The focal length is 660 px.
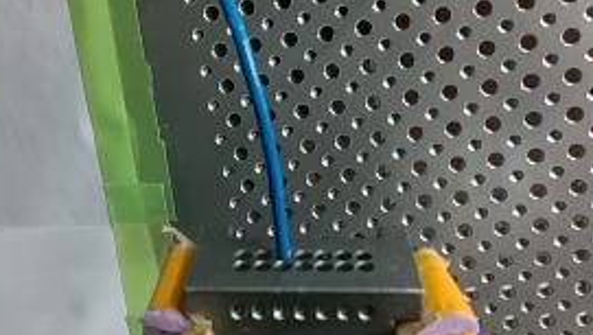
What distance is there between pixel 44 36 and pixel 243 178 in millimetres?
141

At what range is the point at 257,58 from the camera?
360 mm

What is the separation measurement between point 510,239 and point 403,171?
0.071 metres

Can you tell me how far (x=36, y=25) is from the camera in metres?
0.381

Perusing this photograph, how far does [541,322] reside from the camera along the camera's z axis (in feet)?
1.259

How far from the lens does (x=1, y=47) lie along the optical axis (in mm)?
393

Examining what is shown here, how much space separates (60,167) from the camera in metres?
0.409

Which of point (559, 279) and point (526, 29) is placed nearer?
point (526, 29)

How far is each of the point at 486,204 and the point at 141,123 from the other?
20.3 centimetres

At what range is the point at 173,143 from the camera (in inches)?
15.19

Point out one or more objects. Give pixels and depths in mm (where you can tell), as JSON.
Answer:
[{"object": "blue cable", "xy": [261, 110]}, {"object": "dark connector", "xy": [305, 270]}, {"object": "perforated table", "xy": [539, 110], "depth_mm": 342}]

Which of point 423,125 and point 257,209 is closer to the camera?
point 423,125

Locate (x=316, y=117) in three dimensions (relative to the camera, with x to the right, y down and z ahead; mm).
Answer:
(11, -28, 365)

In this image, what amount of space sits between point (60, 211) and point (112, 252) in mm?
43

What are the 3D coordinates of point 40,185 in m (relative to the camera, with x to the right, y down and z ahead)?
(-0.162, 0.011, 0.418)

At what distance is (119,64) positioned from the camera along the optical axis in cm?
37.5

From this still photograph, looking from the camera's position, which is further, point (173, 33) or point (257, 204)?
point (257, 204)

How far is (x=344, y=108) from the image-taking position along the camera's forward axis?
362mm
